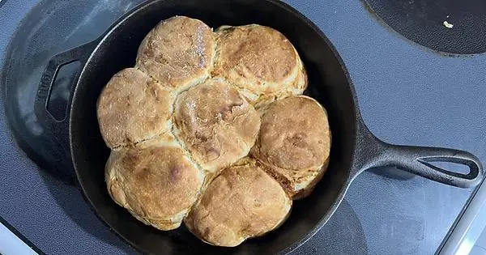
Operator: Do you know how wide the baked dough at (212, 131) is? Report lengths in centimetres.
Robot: Just about 21.7 cm.
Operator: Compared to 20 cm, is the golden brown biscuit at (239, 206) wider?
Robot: No.
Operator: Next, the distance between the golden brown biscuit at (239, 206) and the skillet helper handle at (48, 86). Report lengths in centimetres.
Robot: ~22.9 cm
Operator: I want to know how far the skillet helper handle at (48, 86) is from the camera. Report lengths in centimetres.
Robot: That's 86.3 cm.
